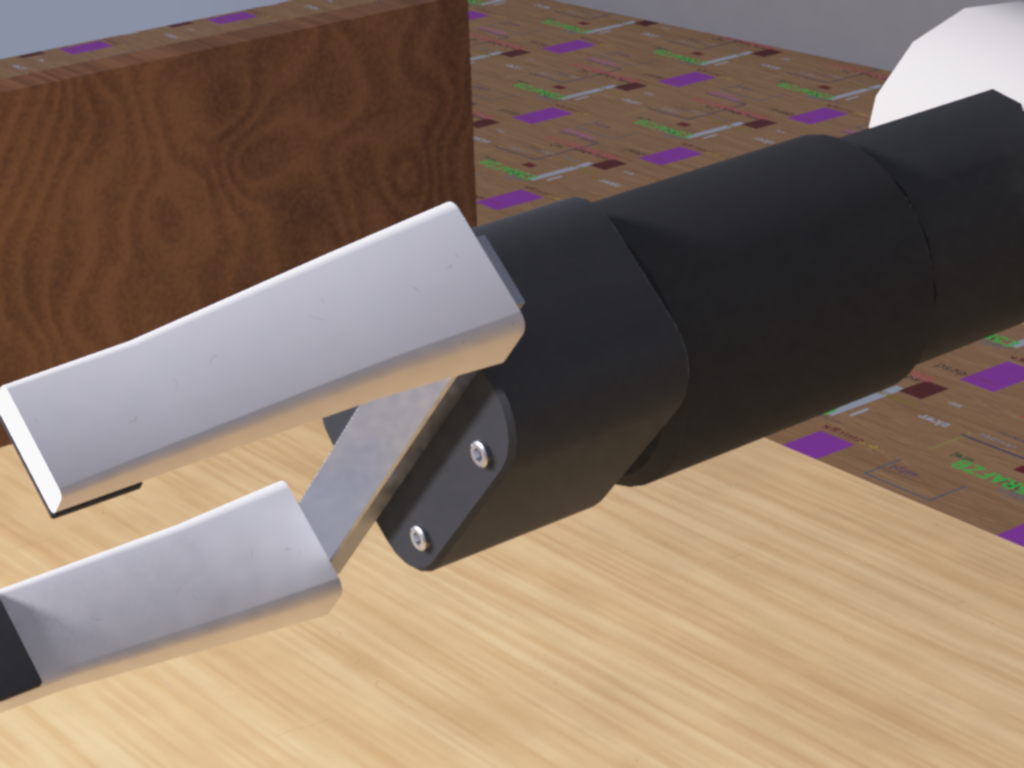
From the viewpoint of this photo, point (772,219) is 48.8 cm away.
Along the camera's viewing axis, point (32,498) is 104.4 cm out.
The range from the camera to point (88,587) is 47.3 cm.
Point (571,418) lies at roughly 44.8 cm from the camera.
The direct distance between point (425,329) and point (688,17) works out to 436.2 cm.
The distance from the camera to point (688,17) comes out to 470.4 cm.
